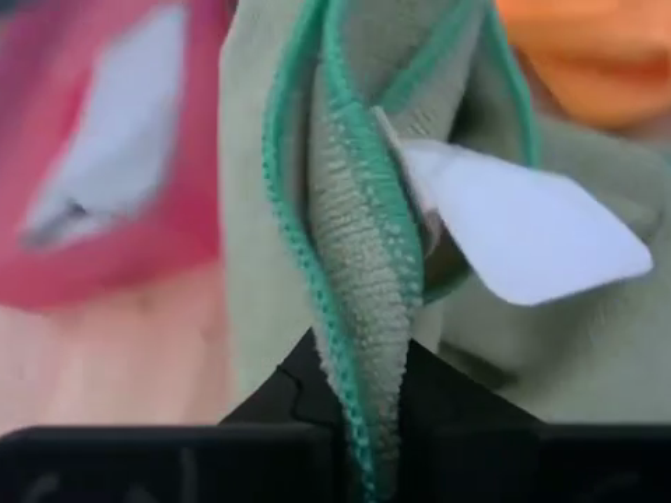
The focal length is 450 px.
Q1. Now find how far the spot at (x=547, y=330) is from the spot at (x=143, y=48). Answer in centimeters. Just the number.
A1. 33.4

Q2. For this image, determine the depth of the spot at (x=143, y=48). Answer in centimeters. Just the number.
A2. 33.5

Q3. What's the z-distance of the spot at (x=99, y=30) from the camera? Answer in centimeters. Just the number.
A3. 38.0

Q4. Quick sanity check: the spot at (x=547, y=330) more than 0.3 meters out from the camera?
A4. No

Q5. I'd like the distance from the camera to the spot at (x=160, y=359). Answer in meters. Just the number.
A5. 0.252

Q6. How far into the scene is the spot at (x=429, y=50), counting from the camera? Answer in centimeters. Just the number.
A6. 9.7

